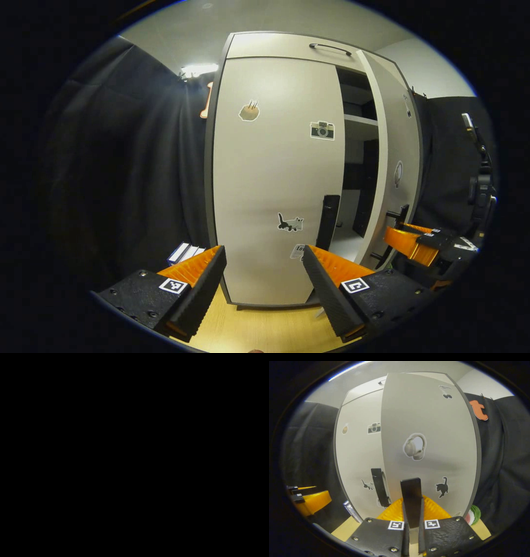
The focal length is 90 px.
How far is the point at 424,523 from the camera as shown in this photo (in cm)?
5.9

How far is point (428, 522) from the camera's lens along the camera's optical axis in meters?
0.06

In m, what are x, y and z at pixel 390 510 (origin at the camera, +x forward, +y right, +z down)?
(0.095, -0.015, 0.075)

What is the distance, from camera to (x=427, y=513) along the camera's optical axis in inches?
3.22

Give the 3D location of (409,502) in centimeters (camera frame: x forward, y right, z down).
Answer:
(11.5, 1.3, 7.4)

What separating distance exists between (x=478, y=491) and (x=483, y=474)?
163mm

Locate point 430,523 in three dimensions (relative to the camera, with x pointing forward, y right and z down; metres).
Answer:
(0.056, 0.026, 0.068)

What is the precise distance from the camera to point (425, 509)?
0.300ft

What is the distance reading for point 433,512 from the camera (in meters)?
0.08

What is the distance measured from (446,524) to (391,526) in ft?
0.16

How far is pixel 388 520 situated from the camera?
7.4 centimetres

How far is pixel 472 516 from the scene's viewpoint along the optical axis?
0.725ft

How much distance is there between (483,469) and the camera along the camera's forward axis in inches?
14.18

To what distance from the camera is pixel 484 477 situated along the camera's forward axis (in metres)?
0.36
